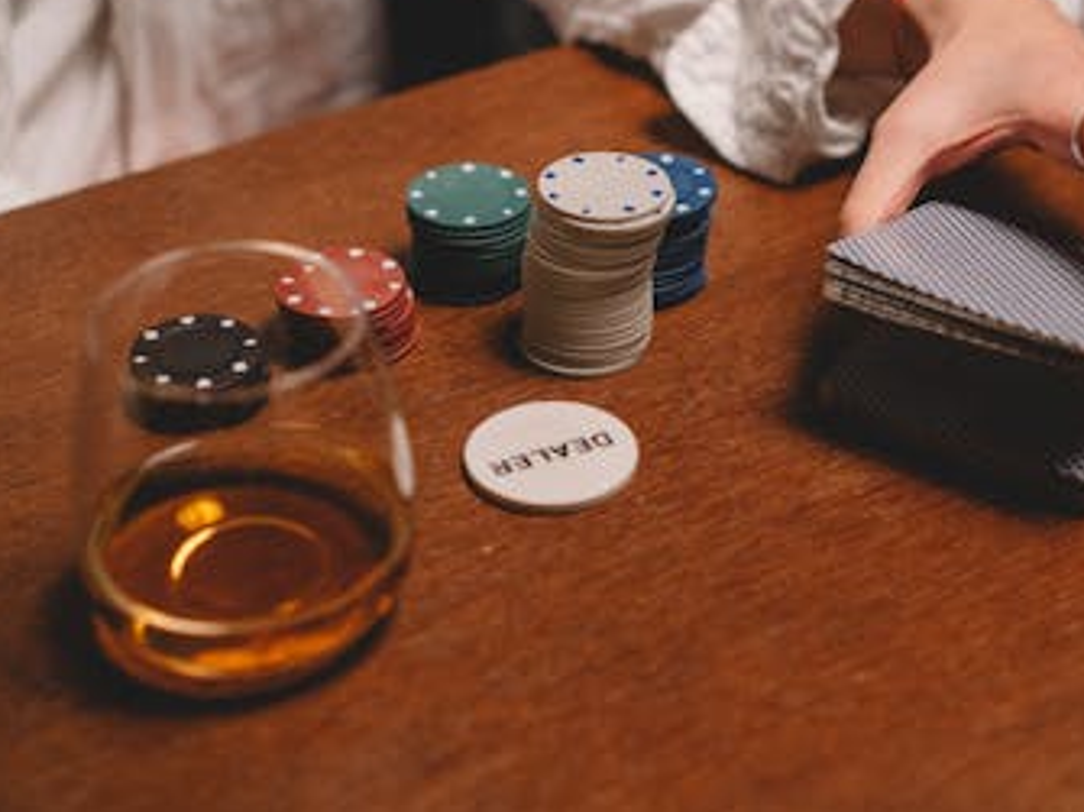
* **the glass tumbler width (real):** 8.7 cm.
* **width (the black poker chip seen at (195, 373)):** 3.7 cm.
